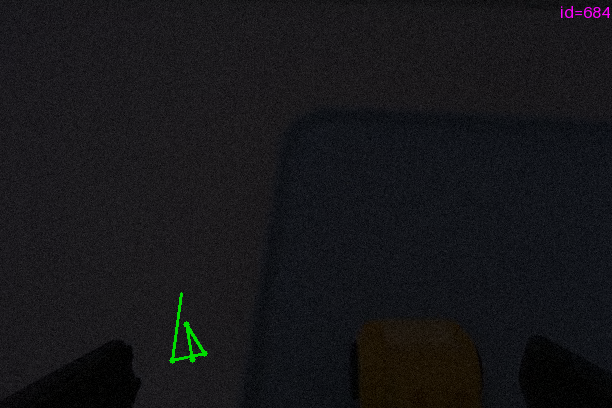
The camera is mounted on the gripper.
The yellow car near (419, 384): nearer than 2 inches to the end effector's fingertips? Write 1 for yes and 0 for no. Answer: 0
